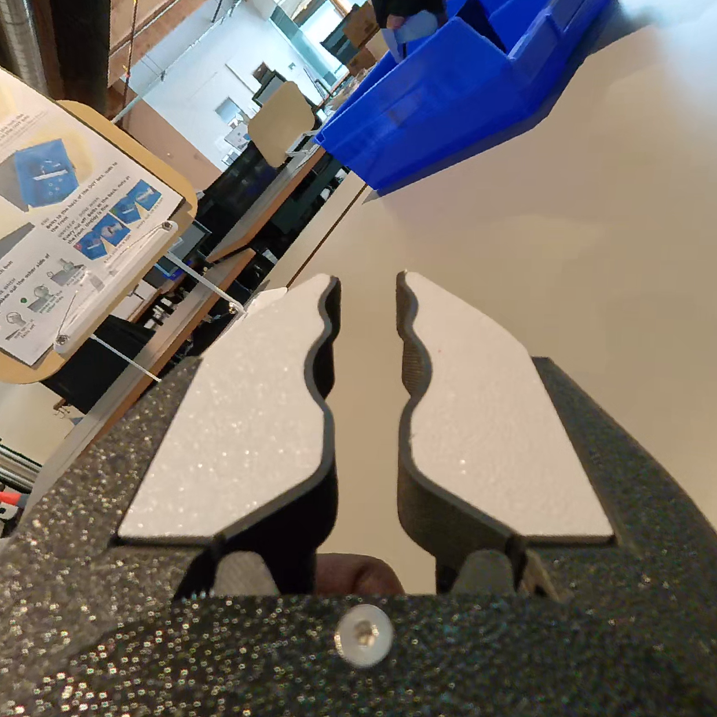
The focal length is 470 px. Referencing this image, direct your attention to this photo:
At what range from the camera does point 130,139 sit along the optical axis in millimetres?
623

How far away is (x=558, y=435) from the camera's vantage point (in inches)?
3.17

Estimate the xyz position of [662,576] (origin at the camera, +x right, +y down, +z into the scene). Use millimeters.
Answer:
(39, 27, 62)

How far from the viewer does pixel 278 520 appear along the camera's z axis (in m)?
0.069

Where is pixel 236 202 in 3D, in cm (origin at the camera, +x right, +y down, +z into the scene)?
(-68.7, -88.1, 254.7)

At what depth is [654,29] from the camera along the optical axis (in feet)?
1.027

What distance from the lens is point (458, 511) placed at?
6.9cm

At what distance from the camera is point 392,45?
47.2 centimetres

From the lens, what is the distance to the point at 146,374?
1706mm

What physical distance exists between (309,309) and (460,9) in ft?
1.929

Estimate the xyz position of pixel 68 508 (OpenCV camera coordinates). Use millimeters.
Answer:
(-41, 21, 69)

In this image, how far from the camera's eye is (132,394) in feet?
5.527

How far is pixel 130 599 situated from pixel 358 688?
3.0 cm

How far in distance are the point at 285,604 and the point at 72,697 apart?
0.069ft

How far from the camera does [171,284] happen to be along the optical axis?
12.958 ft

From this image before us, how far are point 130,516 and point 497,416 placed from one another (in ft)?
0.197
